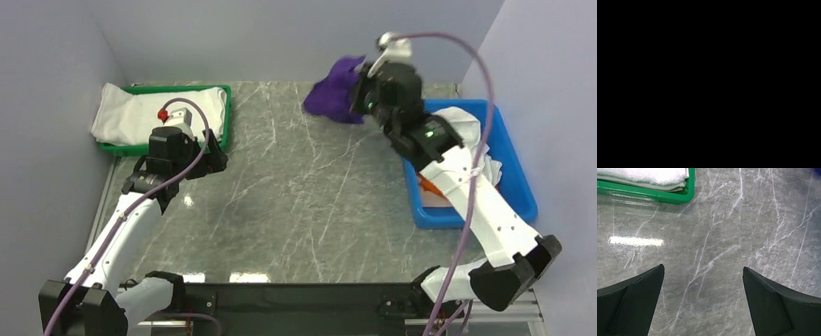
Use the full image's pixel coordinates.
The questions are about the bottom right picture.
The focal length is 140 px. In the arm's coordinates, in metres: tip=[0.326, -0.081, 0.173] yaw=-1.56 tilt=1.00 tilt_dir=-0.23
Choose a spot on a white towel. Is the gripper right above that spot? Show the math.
White towel: pixel (649, 176)
Spot straight below the gripper: (680, 266)
Error right in the picture ≈ -0.066 m
Error up in the picture ≈ 0.155 m
Picture right, in the arm's axes = (cos(yaw), sin(yaw)) = (cos(-1.56), sin(-1.56)) = (0.011, -1.000)
Picture up, in the arm's axes = (-sin(yaw), cos(yaw)) = (1.000, 0.011)
Move = error right * picture right + error up * picture up = -0.066 * (0.011, -1.000) + 0.155 * (1.000, 0.011) = (0.154, 0.068) m
New position = tip + move = (0.326, -0.081) + (0.154, 0.068) = (0.480, -0.013) m
Length of the move = sqrt(0.154^2 + 0.068^2) = 0.168 m
Lined up (within 0.02 m)? 0.168 >= 0.02, so no
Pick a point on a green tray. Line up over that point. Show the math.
Green tray: pixel (667, 197)
Spot straight below the gripper: (680, 266)
Error right in the picture ≈ -0.037 m
Error up in the picture ≈ 0.120 m
Picture right, in the arm's axes = (cos(yaw), sin(yaw)) = (cos(-1.56), sin(-1.56)) = (0.011, -1.000)
Picture up, in the arm's axes = (-sin(yaw), cos(yaw)) = (1.000, 0.011)
Move = error right * picture right + error up * picture up = -0.037 * (0.011, -1.000) + 0.120 * (1.000, 0.011) = (0.120, 0.038) m
New position = tip + move = (0.326, -0.081) + (0.120, 0.038) = (0.446, -0.043) m
Length of the move = sqrt(0.120^2 + 0.038^2) = 0.126 m
Lined up to begin with (within 0.02 m)? 0.126 >= 0.02, so no
